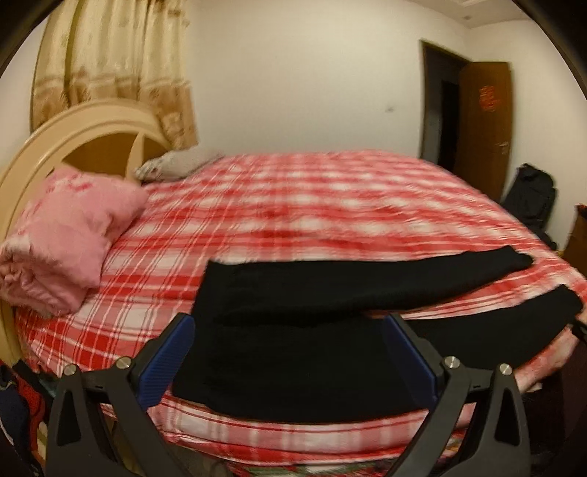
Point to the bed, then give the depth in centimeters.
Answer: column 294, row 206, 67.6 cm
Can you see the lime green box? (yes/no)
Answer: No.
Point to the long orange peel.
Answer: No long orange peel in view.
